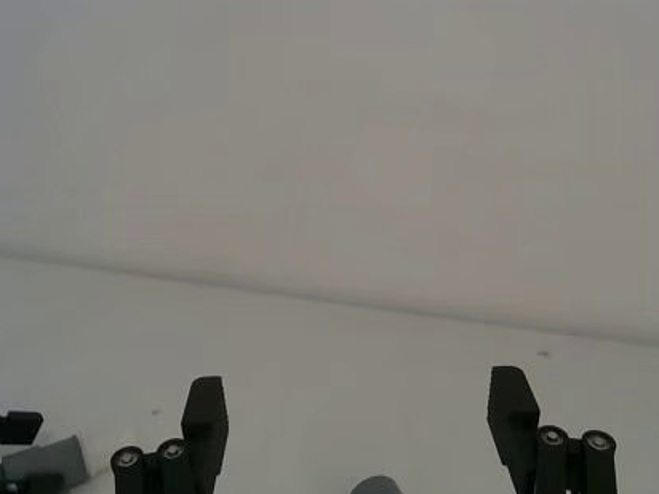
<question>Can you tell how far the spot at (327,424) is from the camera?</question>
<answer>About 36.9 cm from the camera.</answer>
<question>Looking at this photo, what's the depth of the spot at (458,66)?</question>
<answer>About 43.0 cm from the camera.</answer>
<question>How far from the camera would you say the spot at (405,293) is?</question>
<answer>It's roughly 52.3 cm from the lens.</answer>
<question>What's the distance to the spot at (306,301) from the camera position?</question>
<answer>Around 50.6 cm.</answer>
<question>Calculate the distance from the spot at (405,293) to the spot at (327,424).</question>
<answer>It's about 17.9 cm.</answer>
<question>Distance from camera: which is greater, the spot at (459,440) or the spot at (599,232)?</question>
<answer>My answer is the spot at (599,232).</answer>
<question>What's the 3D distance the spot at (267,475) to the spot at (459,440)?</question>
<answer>About 11.2 cm apart.</answer>
